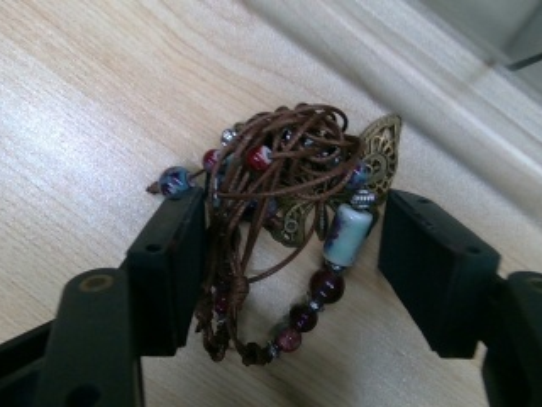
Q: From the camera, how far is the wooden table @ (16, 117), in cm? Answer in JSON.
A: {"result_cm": 10.5}
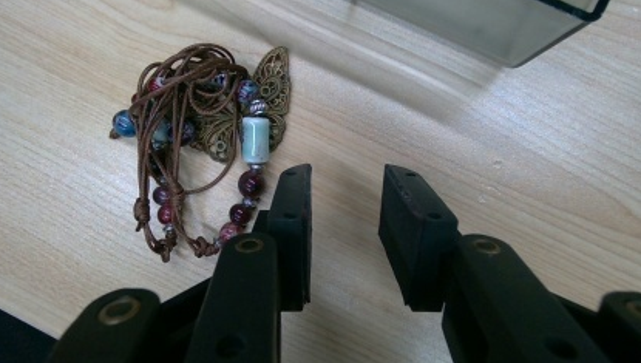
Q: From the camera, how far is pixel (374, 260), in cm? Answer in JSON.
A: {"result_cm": 12.2}
